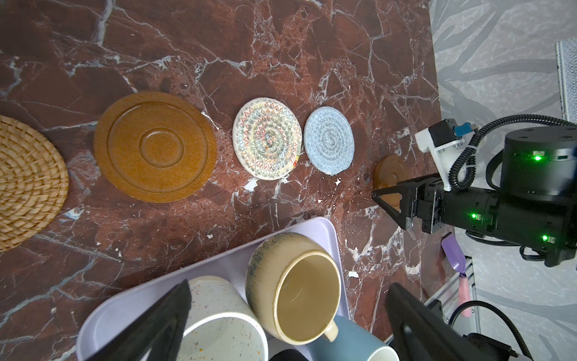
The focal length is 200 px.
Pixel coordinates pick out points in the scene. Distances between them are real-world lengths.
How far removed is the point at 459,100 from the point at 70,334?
0.85m

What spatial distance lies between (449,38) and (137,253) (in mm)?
831

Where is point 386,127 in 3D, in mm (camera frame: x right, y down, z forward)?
(208, -102, 422)

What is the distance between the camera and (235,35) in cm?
26.8

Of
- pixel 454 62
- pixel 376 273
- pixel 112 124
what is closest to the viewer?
pixel 112 124

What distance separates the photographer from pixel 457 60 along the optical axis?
55.8 cm

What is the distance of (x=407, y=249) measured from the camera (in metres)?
0.45

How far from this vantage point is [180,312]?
0.288ft

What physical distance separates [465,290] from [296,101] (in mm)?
621

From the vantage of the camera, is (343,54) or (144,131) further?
(343,54)

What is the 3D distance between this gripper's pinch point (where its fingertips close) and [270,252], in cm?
12.3

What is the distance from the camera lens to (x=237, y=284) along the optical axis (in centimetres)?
25.7

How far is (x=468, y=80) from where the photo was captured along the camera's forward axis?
54.6cm

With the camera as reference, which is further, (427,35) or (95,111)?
(427,35)

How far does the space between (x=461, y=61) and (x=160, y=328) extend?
0.79 meters

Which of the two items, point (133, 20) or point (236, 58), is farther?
point (236, 58)

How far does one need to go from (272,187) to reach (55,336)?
0.805ft

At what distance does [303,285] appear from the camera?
0.26 meters

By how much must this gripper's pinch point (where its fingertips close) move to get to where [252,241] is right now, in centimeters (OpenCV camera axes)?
(-4.4, 2.3, 16.3)

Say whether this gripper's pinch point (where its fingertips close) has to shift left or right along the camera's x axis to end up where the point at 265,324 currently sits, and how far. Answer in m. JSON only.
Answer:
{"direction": "left", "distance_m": 0.021}

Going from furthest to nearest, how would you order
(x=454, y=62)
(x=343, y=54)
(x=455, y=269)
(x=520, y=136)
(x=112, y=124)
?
(x=454, y=62) → (x=455, y=269) → (x=343, y=54) → (x=520, y=136) → (x=112, y=124)

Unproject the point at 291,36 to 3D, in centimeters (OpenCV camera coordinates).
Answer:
(0.8, -20.6, 31.2)

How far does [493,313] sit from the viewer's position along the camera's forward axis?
580 millimetres

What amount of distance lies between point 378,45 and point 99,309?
1.861 ft

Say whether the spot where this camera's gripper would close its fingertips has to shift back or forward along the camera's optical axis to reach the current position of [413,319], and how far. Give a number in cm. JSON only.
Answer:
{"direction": "back", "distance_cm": 2.0}

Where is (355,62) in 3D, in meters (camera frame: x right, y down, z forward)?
(0.130, -0.207, 0.382)

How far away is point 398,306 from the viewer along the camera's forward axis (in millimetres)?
84
